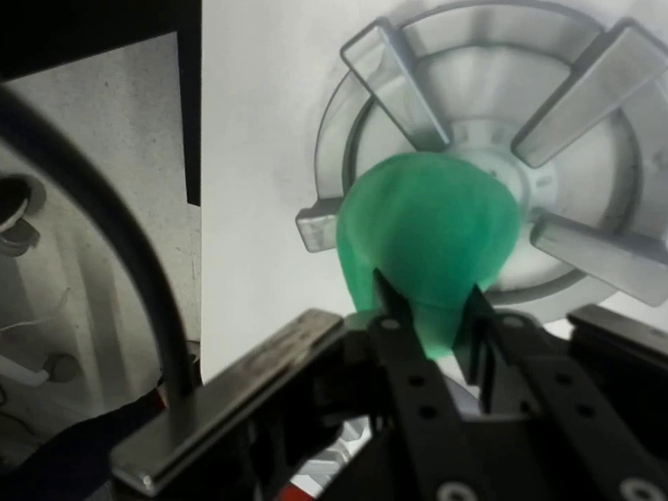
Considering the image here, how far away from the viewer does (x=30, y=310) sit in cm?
124.6

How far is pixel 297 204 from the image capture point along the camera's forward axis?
0.240m

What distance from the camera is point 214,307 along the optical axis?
294mm

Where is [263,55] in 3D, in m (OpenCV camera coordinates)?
(-0.029, -0.080, 0.209)

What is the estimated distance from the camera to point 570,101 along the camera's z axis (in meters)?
0.167

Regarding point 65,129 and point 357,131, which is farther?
point 65,129

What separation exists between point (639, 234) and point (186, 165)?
2.018 feet

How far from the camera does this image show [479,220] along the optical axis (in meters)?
0.152

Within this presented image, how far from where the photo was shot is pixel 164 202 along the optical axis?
905 millimetres

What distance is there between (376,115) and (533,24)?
6.4 centimetres

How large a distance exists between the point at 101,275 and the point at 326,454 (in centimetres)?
107.8

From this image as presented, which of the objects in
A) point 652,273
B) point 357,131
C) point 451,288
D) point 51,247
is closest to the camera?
point 451,288

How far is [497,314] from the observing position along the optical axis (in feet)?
0.441

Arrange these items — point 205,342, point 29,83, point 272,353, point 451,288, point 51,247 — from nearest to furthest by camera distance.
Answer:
1. point 272,353
2. point 451,288
3. point 205,342
4. point 29,83
5. point 51,247

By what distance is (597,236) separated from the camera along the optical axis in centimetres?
18.2

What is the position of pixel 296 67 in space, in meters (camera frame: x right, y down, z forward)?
(-0.015, -0.074, 0.207)

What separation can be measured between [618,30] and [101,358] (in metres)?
1.311

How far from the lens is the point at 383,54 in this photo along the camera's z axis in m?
0.174

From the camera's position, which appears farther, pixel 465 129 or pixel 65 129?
pixel 65 129

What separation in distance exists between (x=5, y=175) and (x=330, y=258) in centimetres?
104.0

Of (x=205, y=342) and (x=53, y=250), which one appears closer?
(x=205, y=342)

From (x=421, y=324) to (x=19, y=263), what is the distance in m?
1.270

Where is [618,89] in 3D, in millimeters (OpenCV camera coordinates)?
(90, -51, 160)
